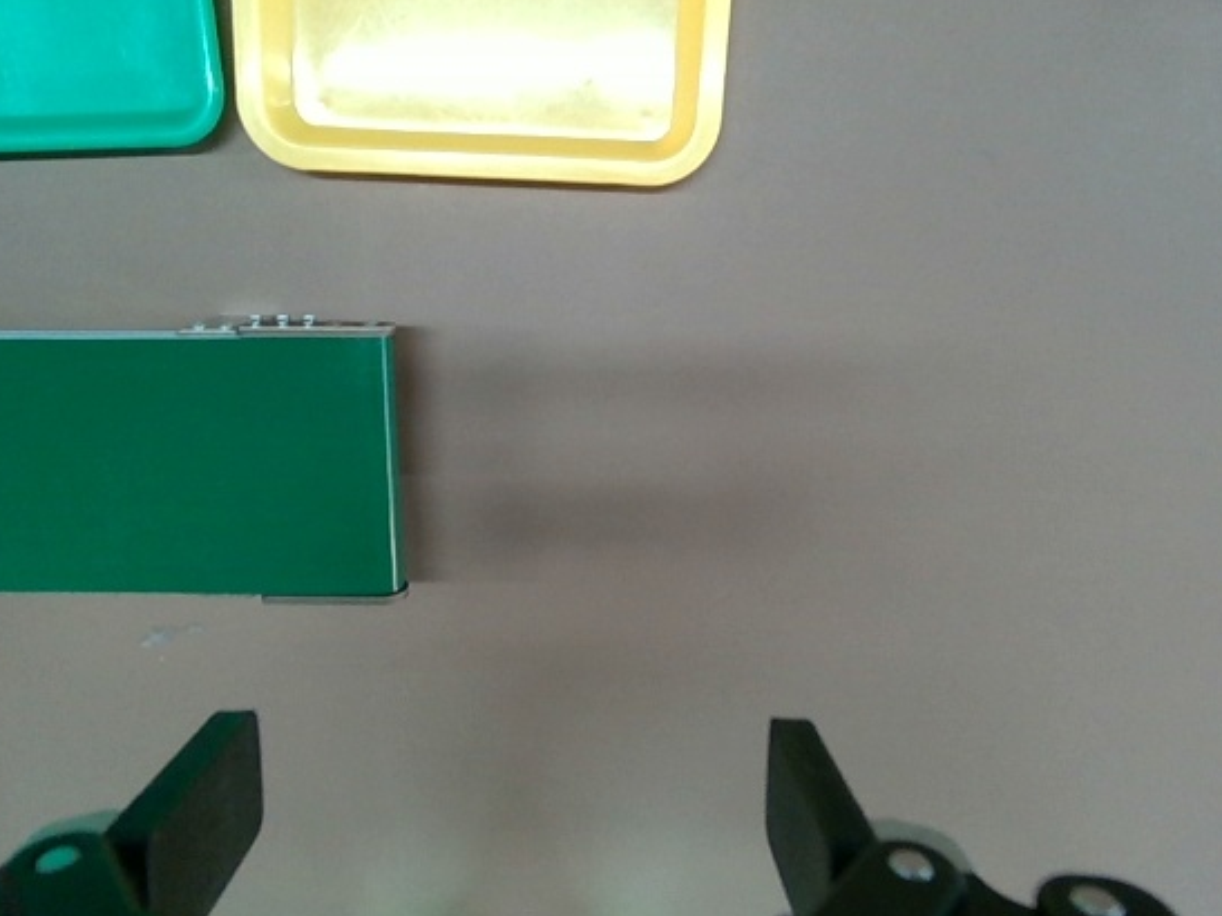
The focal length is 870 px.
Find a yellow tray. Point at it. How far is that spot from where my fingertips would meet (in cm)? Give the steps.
Where the fingertips would meet: pixel (522, 738), depth ≈ 16.4 cm
Yellow tray: pixel (456, 30), depth ≈ 48.6 cm
Ahead = object depth − fingertip depth = 48.6 − 16.4 = 32.2 cm
Right of the fingertips ≈ -5.9 cm
Down from the fingertips ≈ -28.2 cm
Straight-line distance = √(ahead² + right² + down²) = √(32.2² + (-5.9)² + (-28.2)²) = 43.2 cm
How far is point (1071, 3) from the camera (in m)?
0.483
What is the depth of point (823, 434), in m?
0.546
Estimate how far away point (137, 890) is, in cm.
11.0
